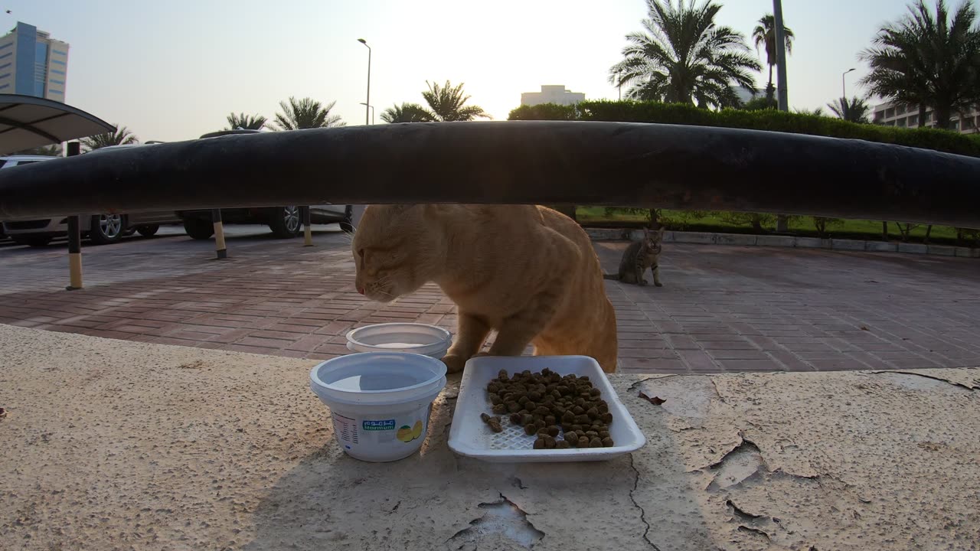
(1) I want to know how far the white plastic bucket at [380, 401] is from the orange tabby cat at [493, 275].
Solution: 27.7 cm
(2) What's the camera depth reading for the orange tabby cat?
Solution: 76.7 cm
